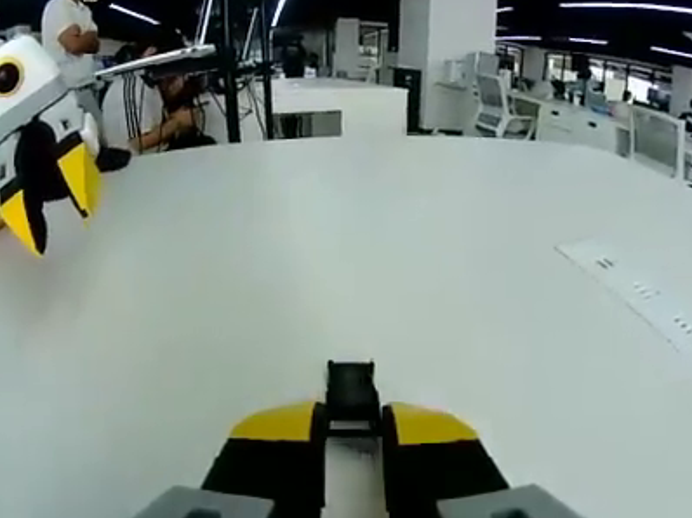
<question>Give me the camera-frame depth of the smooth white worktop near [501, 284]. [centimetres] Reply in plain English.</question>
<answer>Estimated at 22.0cm.</answer>
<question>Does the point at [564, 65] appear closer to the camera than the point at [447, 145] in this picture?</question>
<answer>nope</answer>
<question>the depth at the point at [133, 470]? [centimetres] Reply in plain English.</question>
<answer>10.5cm from the camera.</answer>
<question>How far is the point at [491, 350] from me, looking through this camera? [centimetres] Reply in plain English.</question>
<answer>Around 16.8cm.</answer>
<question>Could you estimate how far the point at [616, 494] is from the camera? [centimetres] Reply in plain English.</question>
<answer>Around 8.8cm.</answer>
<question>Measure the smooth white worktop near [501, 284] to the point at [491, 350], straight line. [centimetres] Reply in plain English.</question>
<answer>Roughly 6.6cm in a straight line.</answer>
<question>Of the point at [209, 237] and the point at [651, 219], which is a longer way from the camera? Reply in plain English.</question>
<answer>The point at [651, 219] is the farther one.</answer>
